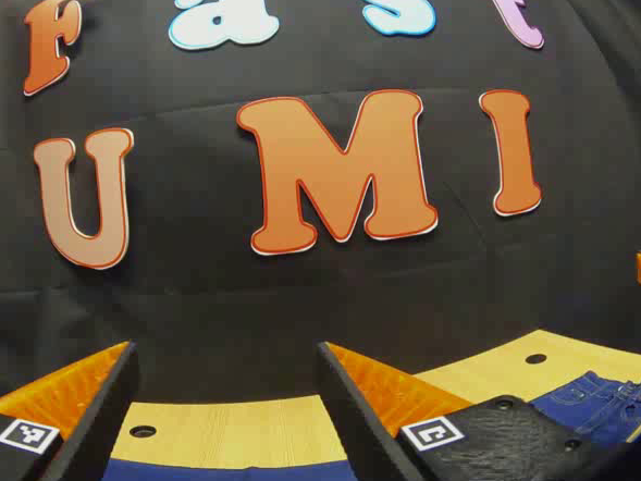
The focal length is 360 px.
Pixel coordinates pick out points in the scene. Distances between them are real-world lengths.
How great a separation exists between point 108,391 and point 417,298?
694 millimetres

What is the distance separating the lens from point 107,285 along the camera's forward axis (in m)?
0.64

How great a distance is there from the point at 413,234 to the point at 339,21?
0.53 m

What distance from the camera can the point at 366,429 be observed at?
0.09 m

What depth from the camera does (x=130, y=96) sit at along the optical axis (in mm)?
594

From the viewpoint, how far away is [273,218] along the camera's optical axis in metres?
0.65

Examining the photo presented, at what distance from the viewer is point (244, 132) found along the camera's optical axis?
622 millimetres

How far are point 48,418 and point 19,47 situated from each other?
110.6 cm

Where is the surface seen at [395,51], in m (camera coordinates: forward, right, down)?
(0.622, 0.187, -0.434)

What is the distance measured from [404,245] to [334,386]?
0.59m

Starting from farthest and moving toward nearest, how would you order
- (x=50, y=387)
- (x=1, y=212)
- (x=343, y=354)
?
(x=1, y=212) > (x=343, y=354) > (x=50, y=387)

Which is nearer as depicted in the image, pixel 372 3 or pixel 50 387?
pixel 50 387

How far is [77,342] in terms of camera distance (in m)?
0.65

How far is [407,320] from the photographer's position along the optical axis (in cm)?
73.5

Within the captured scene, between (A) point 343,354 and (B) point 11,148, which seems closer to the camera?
(A) point 343,354

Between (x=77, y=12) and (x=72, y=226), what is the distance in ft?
2.17

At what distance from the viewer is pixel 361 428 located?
3.72 inches

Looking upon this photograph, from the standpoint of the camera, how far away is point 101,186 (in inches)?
23.56

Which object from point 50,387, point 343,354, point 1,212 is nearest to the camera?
point 50,387

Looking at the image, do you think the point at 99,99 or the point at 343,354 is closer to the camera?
the point at 343,354

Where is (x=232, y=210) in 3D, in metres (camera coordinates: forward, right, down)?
(0.647, -0.169, -0.065)

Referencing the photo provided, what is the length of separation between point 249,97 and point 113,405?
2.139 ft

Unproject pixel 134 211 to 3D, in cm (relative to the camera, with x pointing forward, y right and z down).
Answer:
(62.1, -37.2, -6.0)
